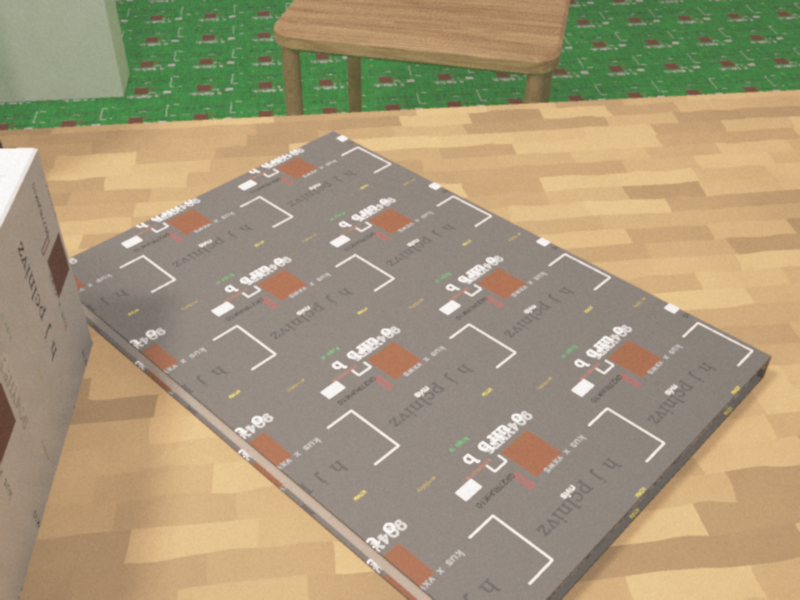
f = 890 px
Between the point at (739, 112) and the book at (417, 368), the nearer to the camera turns out to be the book at (417, 368).
In camera coordinates, the point at (385, 89) has a depth of 2196 mm.
From where the picture was taken, the point at (21, 32) is about 2014 mm away.
